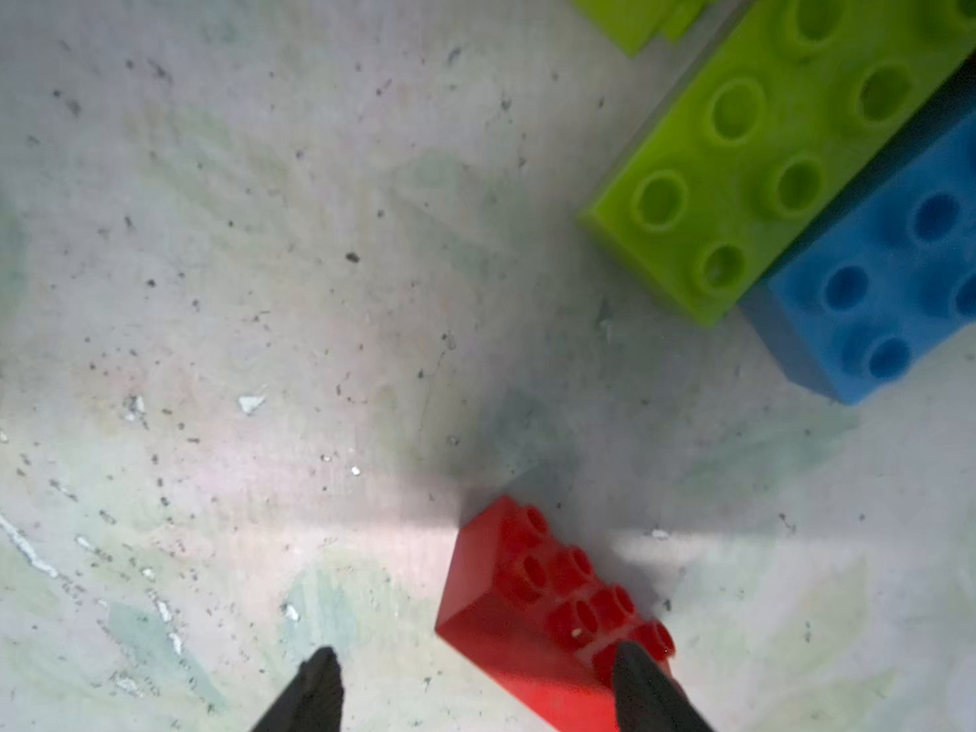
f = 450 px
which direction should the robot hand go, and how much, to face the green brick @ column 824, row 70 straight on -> It needs 57 mm to the right and 101 mm up.
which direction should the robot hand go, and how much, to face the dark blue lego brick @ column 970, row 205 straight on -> It needs 85 mm to the right and 83 mm up.
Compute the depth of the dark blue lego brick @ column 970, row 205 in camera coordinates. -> It's 76 mm away.
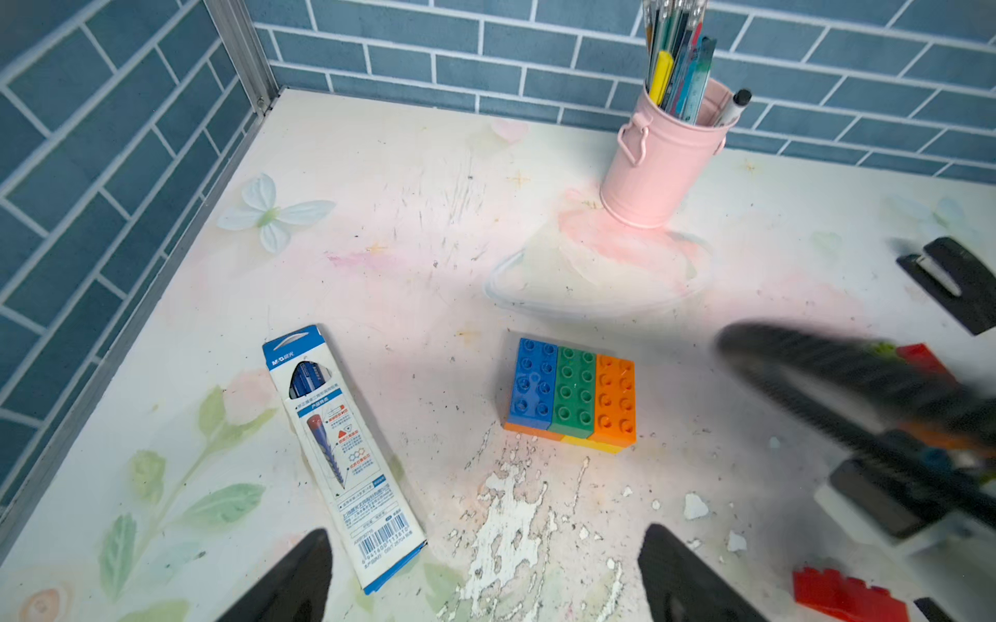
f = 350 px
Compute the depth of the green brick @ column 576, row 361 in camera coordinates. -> It's 288 mm away.
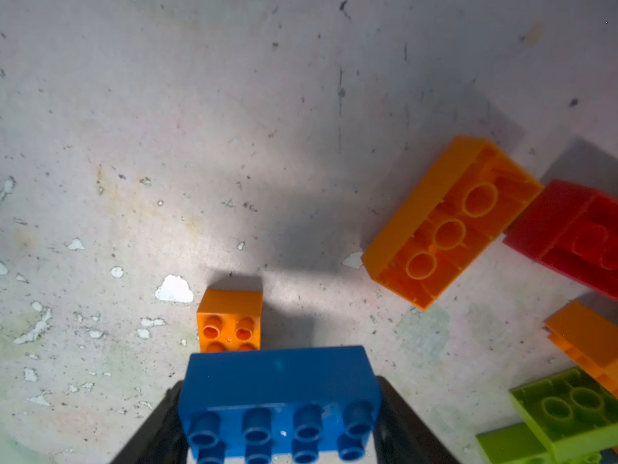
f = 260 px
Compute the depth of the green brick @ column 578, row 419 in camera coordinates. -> It's 156 mm away.
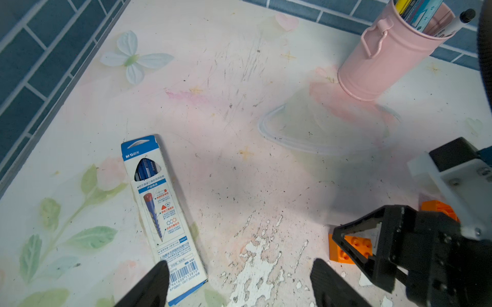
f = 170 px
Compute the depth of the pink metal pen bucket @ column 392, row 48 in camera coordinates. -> It's 245 mm away.
